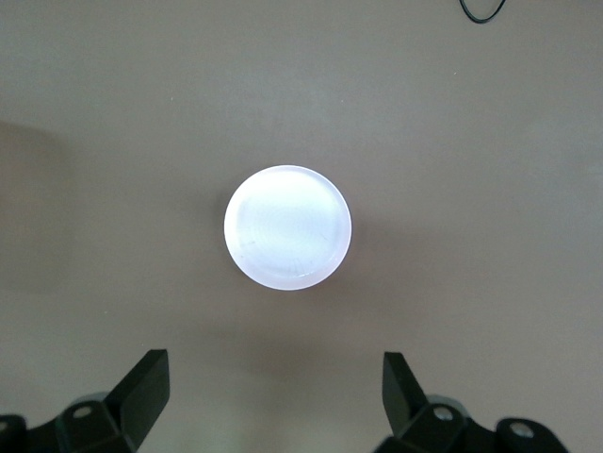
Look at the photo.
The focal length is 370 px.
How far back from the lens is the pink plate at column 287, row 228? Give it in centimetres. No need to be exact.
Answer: 55cm.
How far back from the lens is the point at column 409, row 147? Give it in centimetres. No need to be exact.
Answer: 52cm.
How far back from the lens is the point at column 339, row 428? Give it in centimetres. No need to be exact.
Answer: 62cm.
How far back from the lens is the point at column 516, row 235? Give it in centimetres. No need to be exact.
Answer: 55cm.
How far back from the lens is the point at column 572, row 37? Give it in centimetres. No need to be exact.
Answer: 49cm.
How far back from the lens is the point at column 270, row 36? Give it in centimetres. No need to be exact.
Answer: 50cm.
